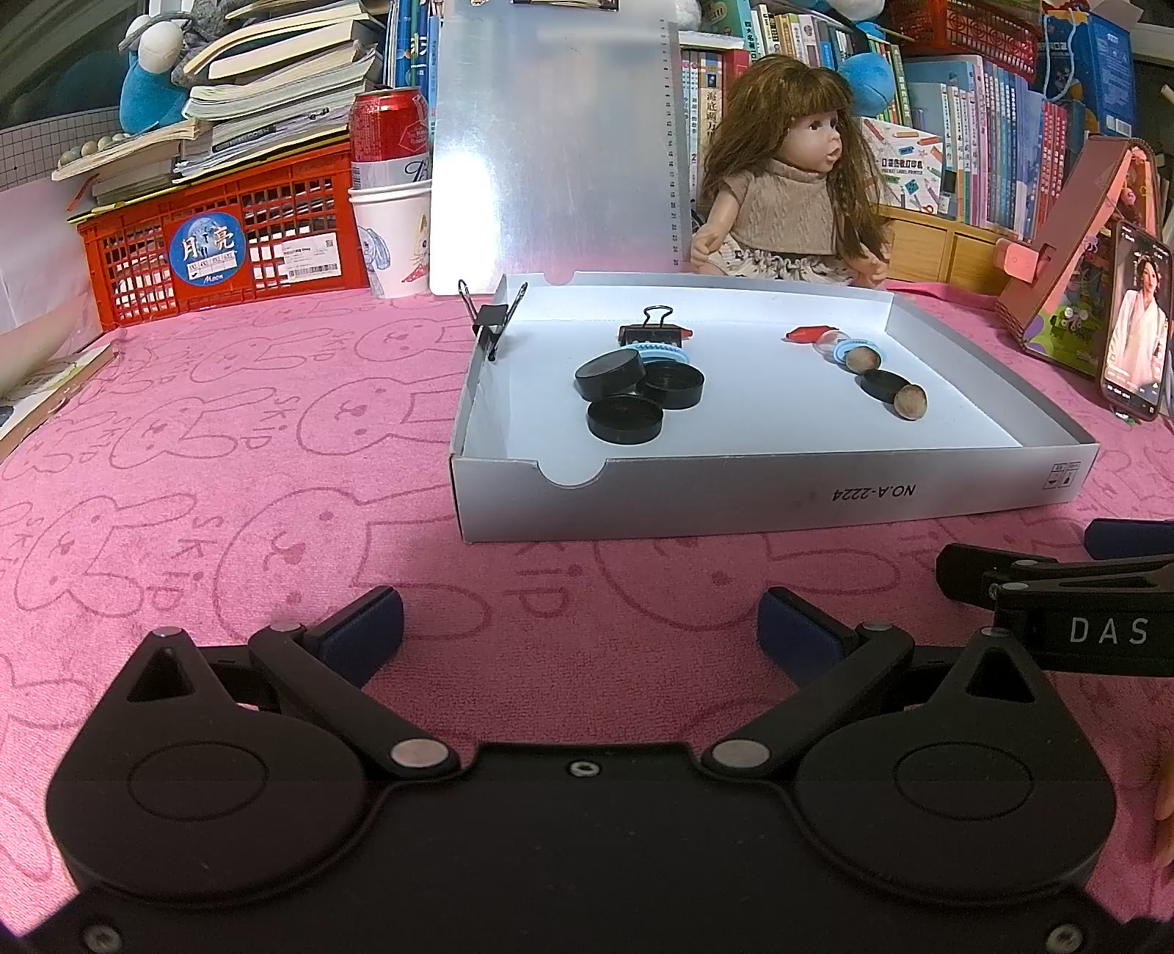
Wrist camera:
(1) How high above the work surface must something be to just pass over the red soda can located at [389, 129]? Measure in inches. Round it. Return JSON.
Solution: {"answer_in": 7}
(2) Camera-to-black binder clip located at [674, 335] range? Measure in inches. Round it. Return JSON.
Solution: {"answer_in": 12}
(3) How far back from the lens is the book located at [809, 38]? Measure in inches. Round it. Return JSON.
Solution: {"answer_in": 17}
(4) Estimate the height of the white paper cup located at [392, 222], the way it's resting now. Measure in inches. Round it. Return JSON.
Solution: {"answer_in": 3}
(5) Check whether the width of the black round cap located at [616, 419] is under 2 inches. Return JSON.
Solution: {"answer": true}
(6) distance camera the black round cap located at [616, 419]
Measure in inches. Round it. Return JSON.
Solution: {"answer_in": 9}
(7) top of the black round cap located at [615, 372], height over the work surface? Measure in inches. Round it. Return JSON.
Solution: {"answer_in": 1}
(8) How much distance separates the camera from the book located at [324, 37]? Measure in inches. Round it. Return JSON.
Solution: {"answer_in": 13}
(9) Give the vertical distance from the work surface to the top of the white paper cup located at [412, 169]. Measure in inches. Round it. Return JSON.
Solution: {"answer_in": 4}
